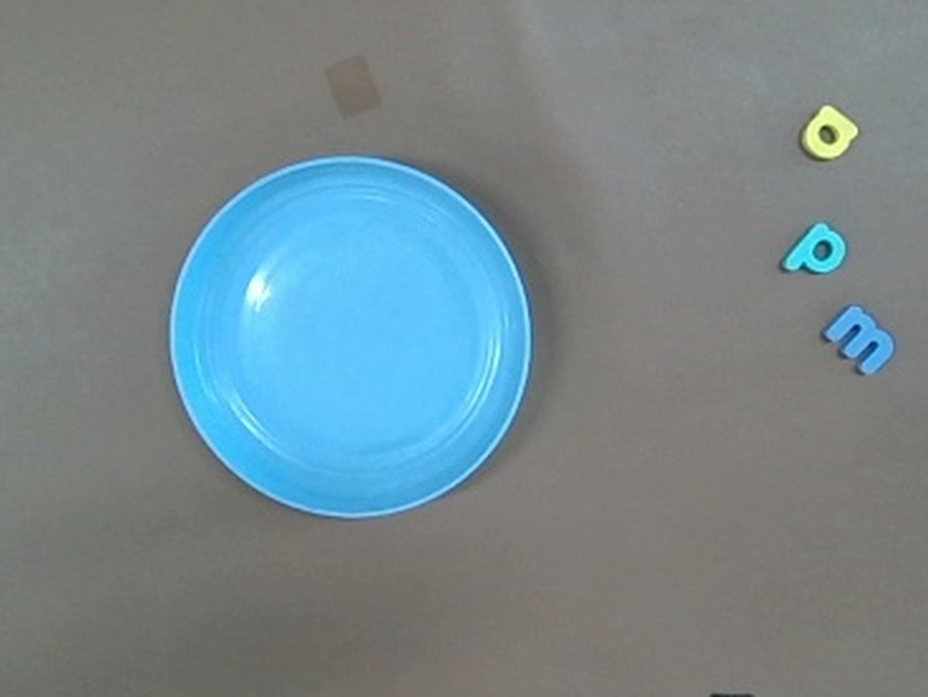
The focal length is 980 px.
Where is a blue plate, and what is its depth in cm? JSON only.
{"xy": [353, 335], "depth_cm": 55.0}
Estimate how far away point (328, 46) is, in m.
0.54
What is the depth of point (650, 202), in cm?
54.5
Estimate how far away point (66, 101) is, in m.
0.55
